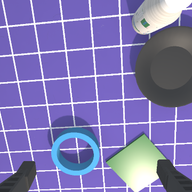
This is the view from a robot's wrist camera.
[request] Estimate the left/right move needed to align the gripper with the bottle. Report lengths in m. Use signs: + is right.
[reply] 0.072
[request] What planar nudge makes the fingers point straight at the plate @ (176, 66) in m? Use signs: + is right and down.
[reply] 0.150, -0.058
[request] I need the distance from the fingertips to the tile @ (137, 163). Report lengths in m.
[reply] 0.263
[request] Tell me the along-axis distance from the gripper's tips to the bottle. Report lengths in m.
[reply] 0.101
[request] how far is the roll of tape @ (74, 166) in front of gripper along the direction its pointing
Report lengths in m.
[reply] 0.196
